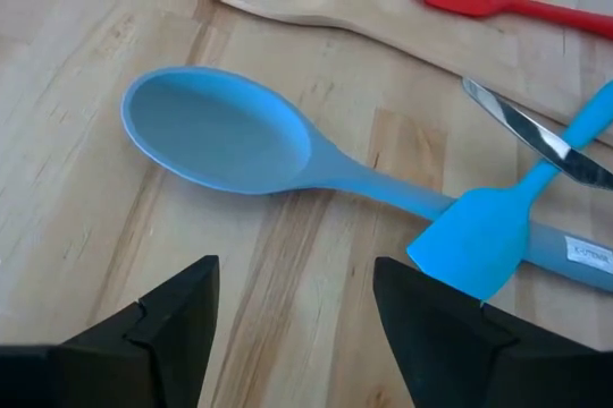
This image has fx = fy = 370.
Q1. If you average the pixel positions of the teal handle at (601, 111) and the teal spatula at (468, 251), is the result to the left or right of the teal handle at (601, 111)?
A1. Left.

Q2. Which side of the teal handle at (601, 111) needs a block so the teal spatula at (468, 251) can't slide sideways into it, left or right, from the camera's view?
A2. Left.

